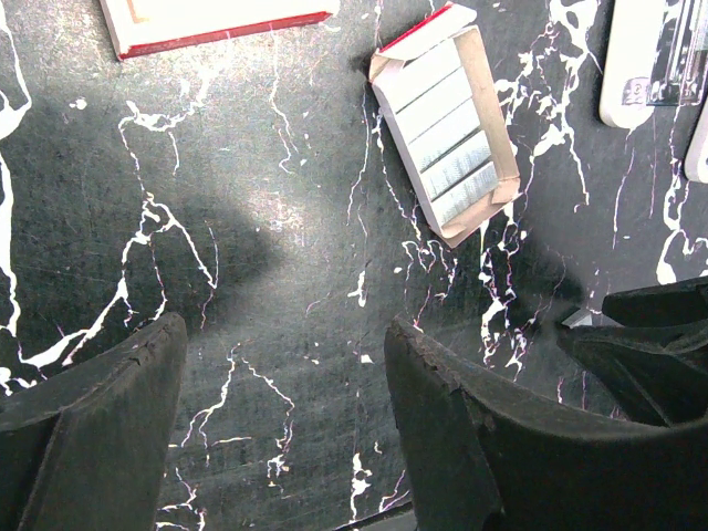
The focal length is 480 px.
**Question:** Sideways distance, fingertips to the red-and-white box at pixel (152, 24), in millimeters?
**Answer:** My estimate is 35 mm to the left.

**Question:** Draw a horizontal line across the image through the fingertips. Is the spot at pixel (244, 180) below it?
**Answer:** No.

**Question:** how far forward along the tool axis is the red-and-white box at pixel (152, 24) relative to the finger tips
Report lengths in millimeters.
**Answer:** About 52 mm, forward only.

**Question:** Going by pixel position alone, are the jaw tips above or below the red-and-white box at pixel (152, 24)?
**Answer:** The jaw tips appear below the red-and-white box at pixel (152, 24) in the picture.

